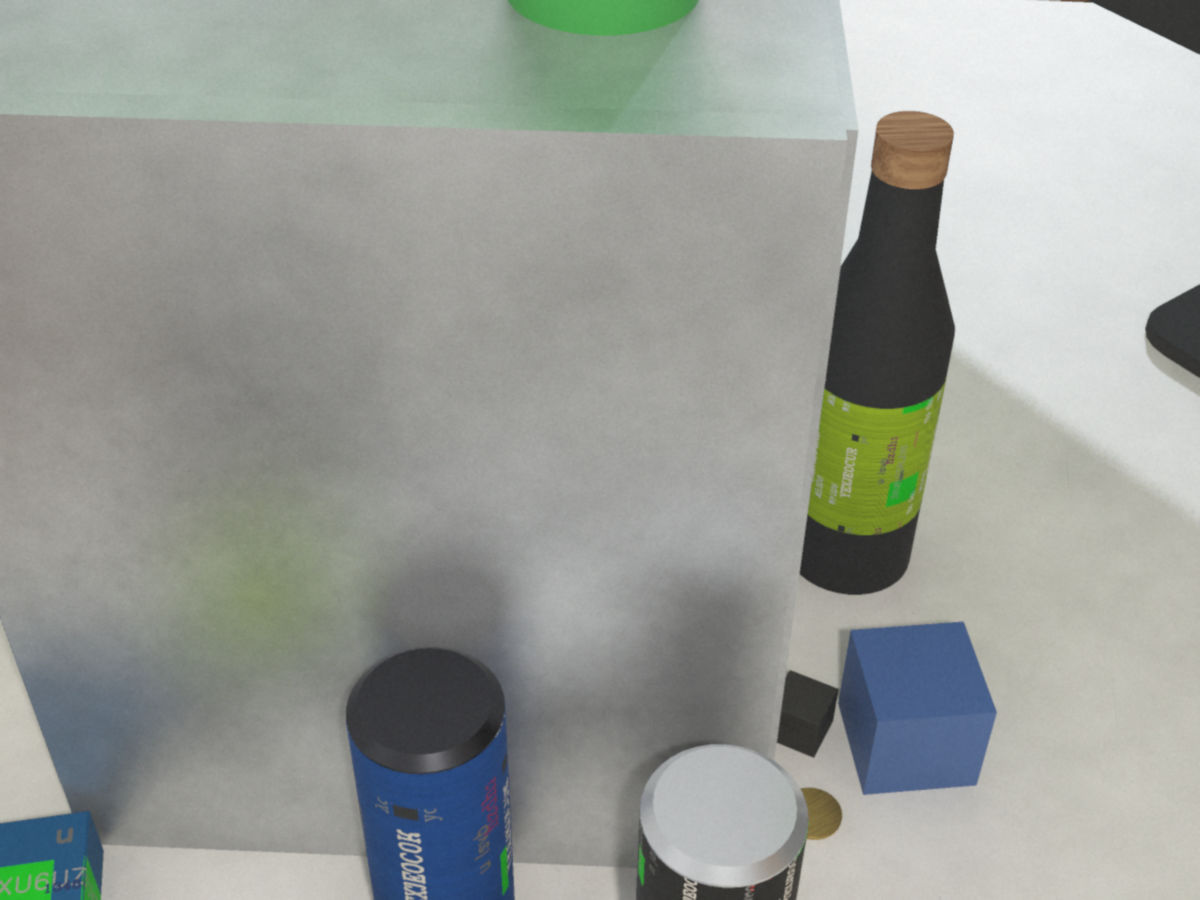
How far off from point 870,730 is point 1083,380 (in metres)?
0.310

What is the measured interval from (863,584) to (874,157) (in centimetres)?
21.6

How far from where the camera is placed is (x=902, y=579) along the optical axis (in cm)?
75.5

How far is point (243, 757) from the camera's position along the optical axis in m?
0.599

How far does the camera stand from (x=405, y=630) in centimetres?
54.6

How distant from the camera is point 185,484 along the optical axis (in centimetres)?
50.4

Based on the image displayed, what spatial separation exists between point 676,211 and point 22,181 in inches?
6.96

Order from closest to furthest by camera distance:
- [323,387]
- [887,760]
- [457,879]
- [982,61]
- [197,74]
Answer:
[197,74] → [323,387] → [457,879] → [887,760] → [982,61]

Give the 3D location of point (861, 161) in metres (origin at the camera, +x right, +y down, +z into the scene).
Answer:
(0.169, -0.187, 1.030)

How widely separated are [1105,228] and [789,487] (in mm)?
563

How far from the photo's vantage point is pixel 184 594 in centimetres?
53.9

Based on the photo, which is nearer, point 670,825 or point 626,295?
point 626,295

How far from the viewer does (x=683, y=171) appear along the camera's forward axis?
419 millimetres

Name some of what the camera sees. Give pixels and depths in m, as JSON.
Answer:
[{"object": "cube", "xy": [915, 707], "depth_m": 0.636}]

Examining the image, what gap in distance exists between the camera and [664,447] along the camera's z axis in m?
0.484

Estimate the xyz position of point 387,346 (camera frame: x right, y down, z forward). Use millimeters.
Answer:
(-62, -30, 463)

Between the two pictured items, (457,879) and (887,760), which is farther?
(887,760)

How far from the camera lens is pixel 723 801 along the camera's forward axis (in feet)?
1.638
